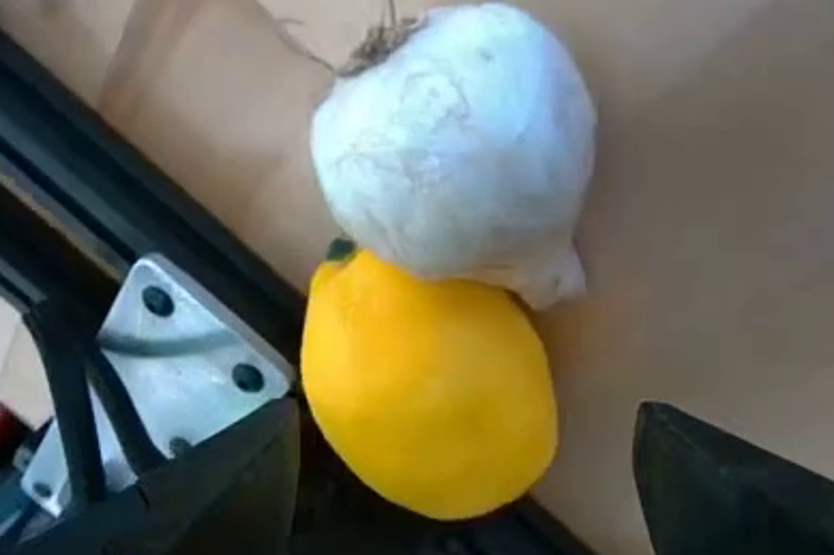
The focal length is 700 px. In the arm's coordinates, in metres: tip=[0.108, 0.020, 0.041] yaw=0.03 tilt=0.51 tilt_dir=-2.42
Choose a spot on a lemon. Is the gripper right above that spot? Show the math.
Lemon: at (427, 391)
Going straight down, the gripper lands at: (492, 331)
Error right in the picture ≈ -0.008 m
Error up in the picture ≈ -0.007 m
Picture right, in the arm's axes = (cos(yaw), sin(yaw)) = (cos(0.03), sin(0.03)) = (1.000, 0.030)
Picture up, in the arm's axes = (-sin(yaw), cos(yaw)) = (-0.030, 1.000)
Move = error right · picture right + error up · picture up = -0.008 · (1.000, 0.030) + (-0.007) · (-0.030, 1.000) = (-0.008, -0.007) m
Target = tip + move = (0.108, 0.020) + (-0.008, -0.007) = (0.100, 0.013) m
Distance to move = √((-0.008)² + (-0.007)²) = 0.011 m
Lined up (within 0.02 m)? 0.011 < 0.02, so yes
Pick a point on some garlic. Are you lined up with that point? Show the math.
Garlic: at (455, 138)
Going straight down, the gripper lands at: (492, 331)
Error right in the picture ≈ -0.007 m
Error up in the picture ≈ 0.041 m
Picture right, in the arm's axes = (cos(yaw), sin(yaw)) = (cos(0.03), sin(0.03)) = (1.000, 0.030)
Picture up, in the arm's axes = (-sin(yaw), cos(yaw)) = (-0.030, 1.000)
Move = error right · picture right + error up · picture up = -0.007 · (1.000, 0.030) + 0.041 · (-0.030, 1.000) = (-0.008, 0.041) m
Target = tip + move = (0.108, 0.020) + (-0.008, 0.041) = (0.100, 0.061) m
Distance to move = √((-0.008)² + 0.041²) = 0.042 m
Lined up (within 0.02 m)? 0.042 ≥ 0.02, so no
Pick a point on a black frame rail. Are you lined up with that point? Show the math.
Black frame rail: at (11, 198)
Going straight down, the gripper lands at: (492, 331)
Error right in the picture ≈ -0.145 m
Error up in the picture ≈ -0.012 m (as if seen from straight overhead; perspective puts the point's pixel above the landing spot)
Picture right, in the arm's axes = (cos(yaw), sin(yaw)) = (cos(0.03), sin(0.03)) = (1.000, 0.030)
Picture up, in the arm's axes = (-sin(yaw), cos(yaw)) = (-0.030, 1.000)
Move = error right · picture right + error up · picture up = -0.145 · (1.000, 0.030) + (-0.012) · (-0.030, 1.000) = (-0.145, -0.016) m
Target = tip + move = (0.108, 0.020) + (-0.145, -0.016) = (-0.037, 0.004) m
Distance to move = √((-0.145)² + (-0.016)²) = 0.146 m
Lined up (within 0.02 m)? 0.146 ≥ 0.02, so no
